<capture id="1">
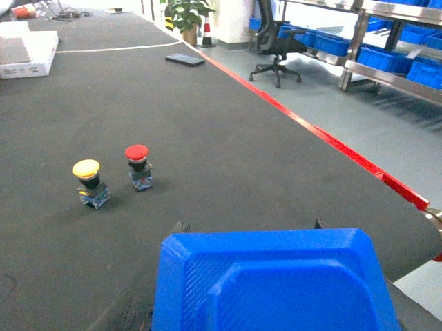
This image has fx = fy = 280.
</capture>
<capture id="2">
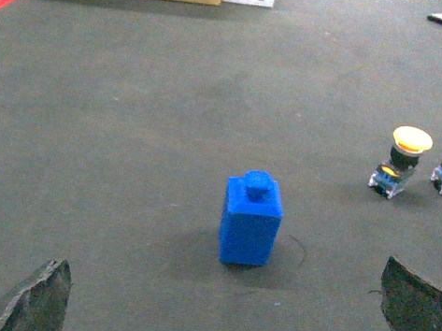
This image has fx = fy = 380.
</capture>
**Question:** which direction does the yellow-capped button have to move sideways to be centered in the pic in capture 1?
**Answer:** Right.

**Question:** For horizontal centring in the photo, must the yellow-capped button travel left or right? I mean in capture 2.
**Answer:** Left.

